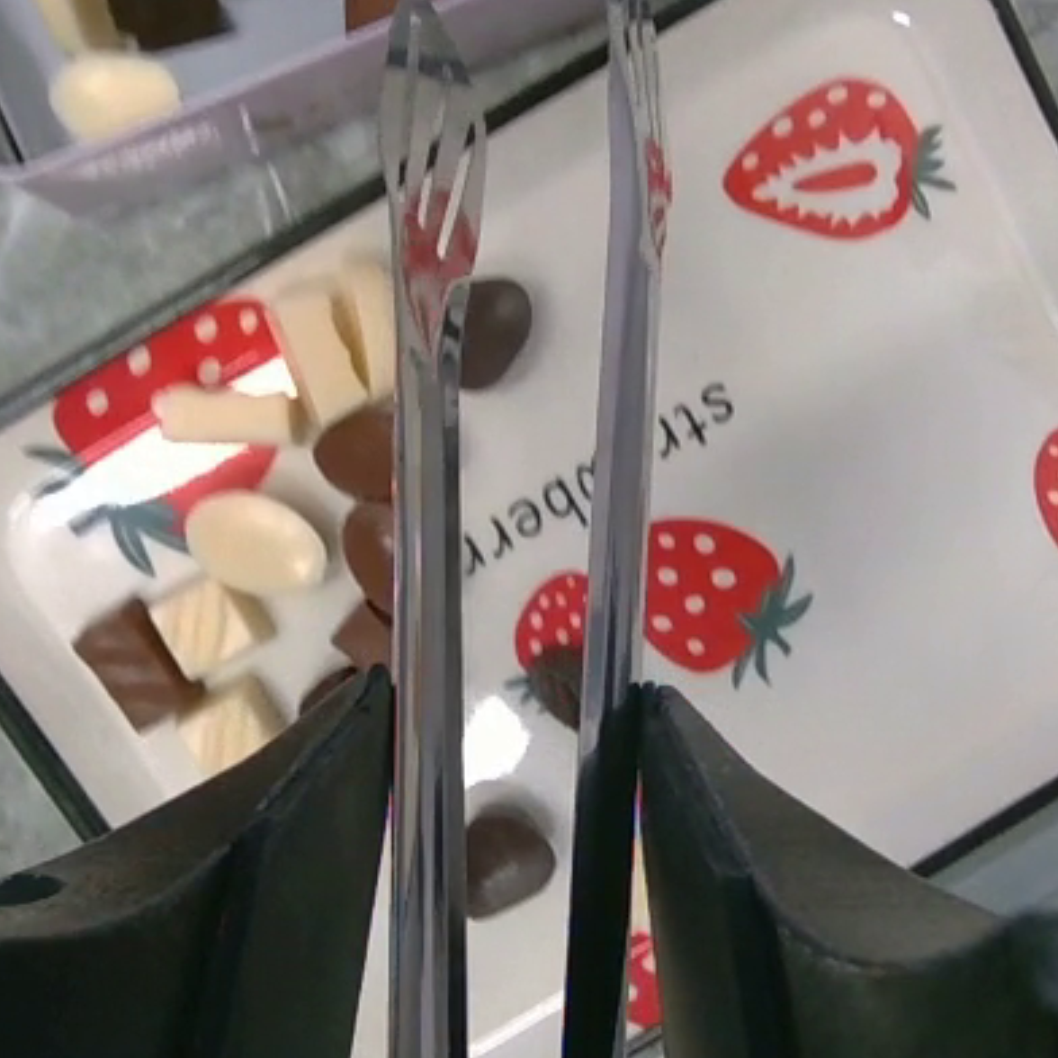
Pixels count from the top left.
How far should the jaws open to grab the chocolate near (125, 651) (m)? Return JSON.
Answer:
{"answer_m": 0.021}
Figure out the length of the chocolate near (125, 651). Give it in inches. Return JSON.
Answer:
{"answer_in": 1.3}
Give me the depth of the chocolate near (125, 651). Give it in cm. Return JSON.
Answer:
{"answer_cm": 29.9}
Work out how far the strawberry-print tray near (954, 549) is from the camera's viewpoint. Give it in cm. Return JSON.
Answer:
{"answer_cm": 33.4}
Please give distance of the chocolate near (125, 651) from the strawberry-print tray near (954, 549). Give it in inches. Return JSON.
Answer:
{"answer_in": 9.9}
